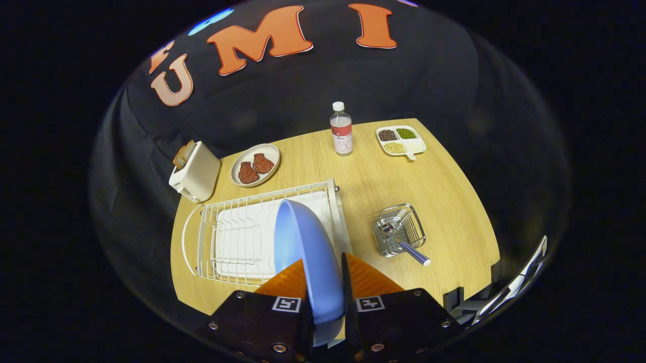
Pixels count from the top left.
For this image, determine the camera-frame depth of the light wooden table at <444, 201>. The z-distance from the camera to the light wooden table at <444, 201> is 35.1 centimetres.
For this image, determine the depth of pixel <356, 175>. The z-distance from the camera to pixel <356, 175> is 43.9 centimetres.
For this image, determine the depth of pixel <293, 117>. The z-distance from the camera to pixel <293, 117> is 57.1 centimetres.
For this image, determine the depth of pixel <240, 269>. The z-distance from the camera to pixel <240, 269> is 32.1 centimetres.
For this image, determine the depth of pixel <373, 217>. The z-distance from the camera to pixel <373, 217> is 36.5 centimetres.
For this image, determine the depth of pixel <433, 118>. The z-distance from the camera to pixel <433, 118> is 58.1 centimetres.
